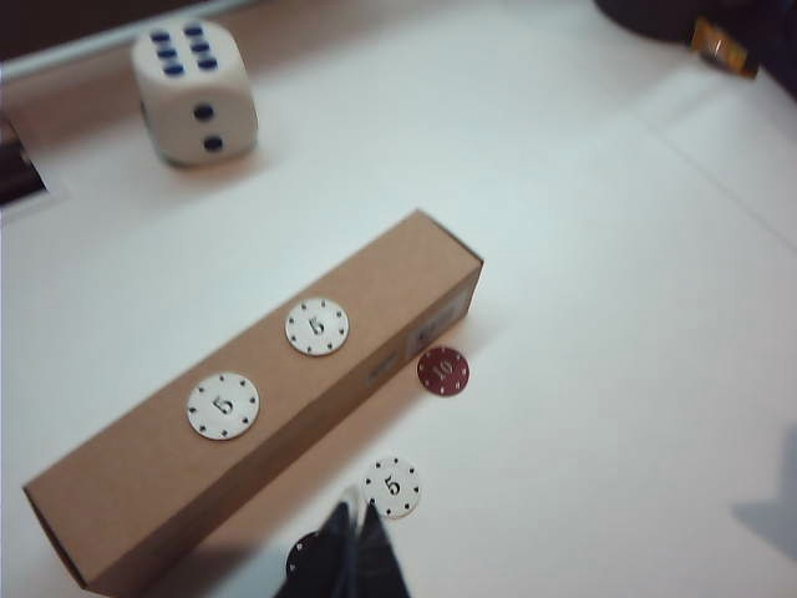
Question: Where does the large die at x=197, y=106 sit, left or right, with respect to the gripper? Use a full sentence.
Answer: In this image, the large die at x=197, y=106 sits on the gripper's left.

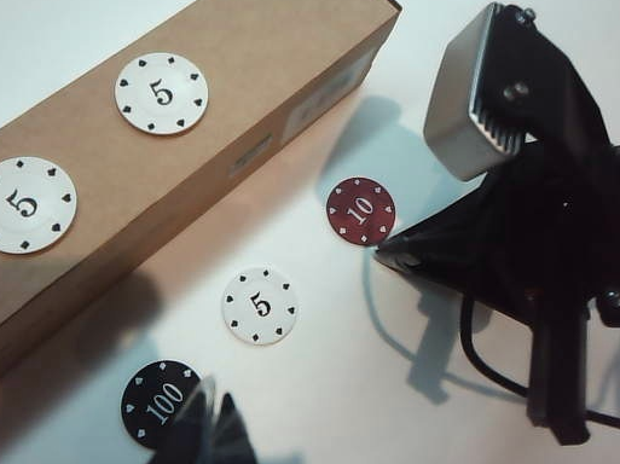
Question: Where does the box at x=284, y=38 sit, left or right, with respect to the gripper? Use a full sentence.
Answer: In this image, the box at x=284, y=38 sits on the gripper's right.

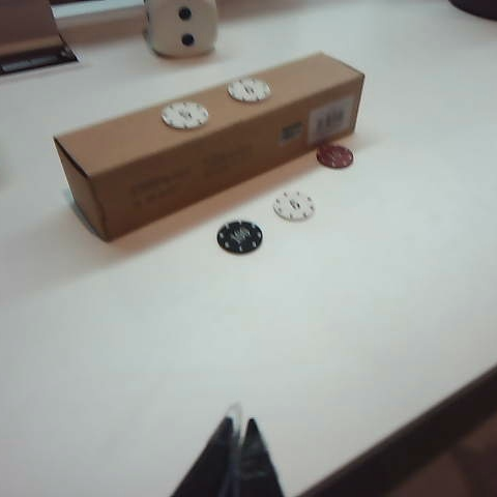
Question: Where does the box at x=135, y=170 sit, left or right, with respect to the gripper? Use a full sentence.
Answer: In this image, the box at x=135, y=170 sits on the gripper's left.

